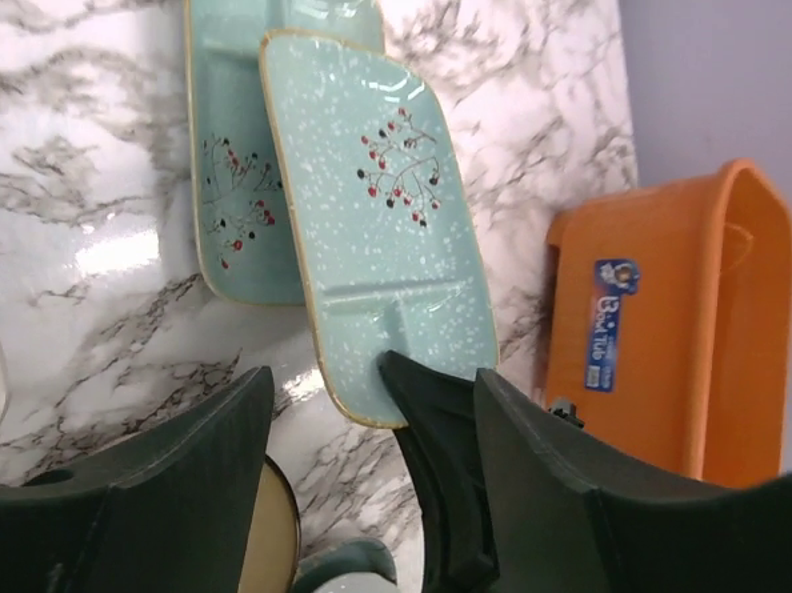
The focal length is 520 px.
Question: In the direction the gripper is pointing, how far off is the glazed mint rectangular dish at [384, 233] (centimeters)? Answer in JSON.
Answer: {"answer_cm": 15.2}

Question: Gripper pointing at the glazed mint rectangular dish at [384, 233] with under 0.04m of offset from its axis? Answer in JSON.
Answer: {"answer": false}

